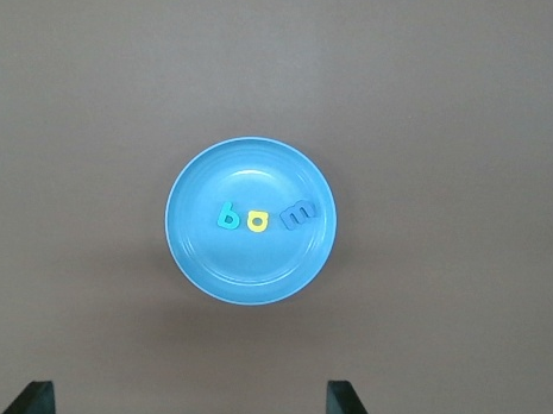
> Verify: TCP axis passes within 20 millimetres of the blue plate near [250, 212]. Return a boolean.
false
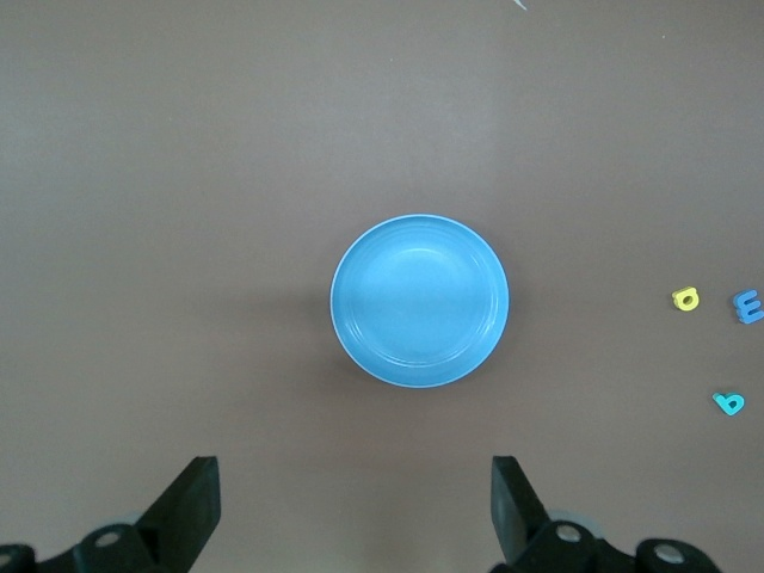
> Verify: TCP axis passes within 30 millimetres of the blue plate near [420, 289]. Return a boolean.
false
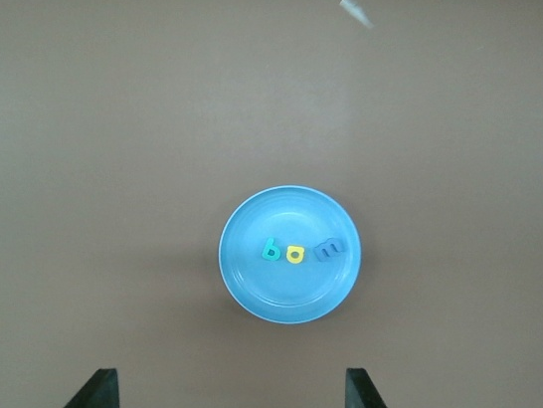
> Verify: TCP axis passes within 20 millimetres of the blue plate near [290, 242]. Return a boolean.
false
